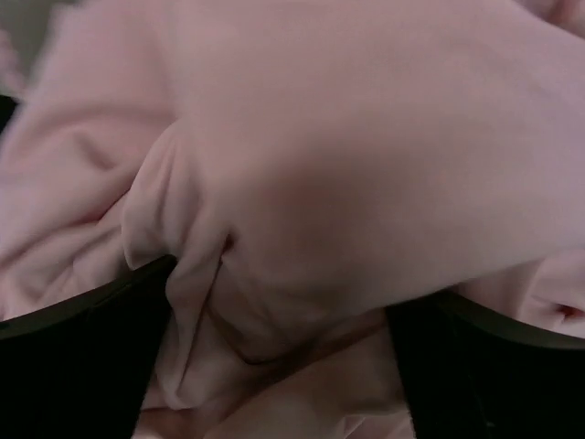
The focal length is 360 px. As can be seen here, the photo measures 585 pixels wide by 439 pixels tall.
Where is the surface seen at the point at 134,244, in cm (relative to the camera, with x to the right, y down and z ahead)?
(-5.2, 0.6, 11.8)

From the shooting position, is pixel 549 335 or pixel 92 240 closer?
pixel 549 335

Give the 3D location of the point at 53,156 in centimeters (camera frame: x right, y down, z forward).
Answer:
(-8.6, -2.5, 12.8)

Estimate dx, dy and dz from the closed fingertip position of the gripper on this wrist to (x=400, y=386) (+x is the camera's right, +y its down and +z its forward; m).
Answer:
(0.041, 0.036, -0.034)

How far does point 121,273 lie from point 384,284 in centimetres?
8.8

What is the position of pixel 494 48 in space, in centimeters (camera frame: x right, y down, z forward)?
(6.0, -5.2, 10.5)

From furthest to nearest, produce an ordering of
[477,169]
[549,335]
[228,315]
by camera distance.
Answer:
[228,315]
[477,169]
[549,335]

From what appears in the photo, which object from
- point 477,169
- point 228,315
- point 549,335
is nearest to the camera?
point 549,335

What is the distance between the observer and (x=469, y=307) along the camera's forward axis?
92 millimetres

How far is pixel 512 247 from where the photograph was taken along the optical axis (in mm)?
97

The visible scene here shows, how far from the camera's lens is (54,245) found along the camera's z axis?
0.401 feet

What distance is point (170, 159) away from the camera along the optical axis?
0.117 meters

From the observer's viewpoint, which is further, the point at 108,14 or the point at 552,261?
the point at 108,14

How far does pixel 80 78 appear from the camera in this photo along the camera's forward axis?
13.2 cm

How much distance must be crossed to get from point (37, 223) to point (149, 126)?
51 millimetres

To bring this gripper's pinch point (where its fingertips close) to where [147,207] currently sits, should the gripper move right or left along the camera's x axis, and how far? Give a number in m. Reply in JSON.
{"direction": "left", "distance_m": 0.041}

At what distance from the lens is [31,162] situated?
5.10 inches

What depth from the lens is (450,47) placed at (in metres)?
0.106

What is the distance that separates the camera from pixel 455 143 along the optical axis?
101 mm

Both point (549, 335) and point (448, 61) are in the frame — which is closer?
point (549, 335)

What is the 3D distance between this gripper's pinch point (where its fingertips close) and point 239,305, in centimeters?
3.4

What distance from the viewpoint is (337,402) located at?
0.115 m

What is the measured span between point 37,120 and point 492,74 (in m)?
0.154

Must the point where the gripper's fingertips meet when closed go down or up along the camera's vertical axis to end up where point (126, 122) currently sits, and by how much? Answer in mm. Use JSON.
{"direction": "up", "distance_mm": 54}

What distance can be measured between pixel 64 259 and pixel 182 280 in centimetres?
4.3

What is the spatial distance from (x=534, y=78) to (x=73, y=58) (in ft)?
0.518

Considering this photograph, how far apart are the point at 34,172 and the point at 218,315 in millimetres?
85
